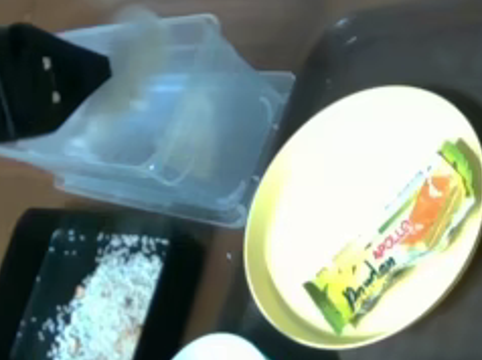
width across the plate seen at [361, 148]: 18 centimetres
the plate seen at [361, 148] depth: 47 centimetres
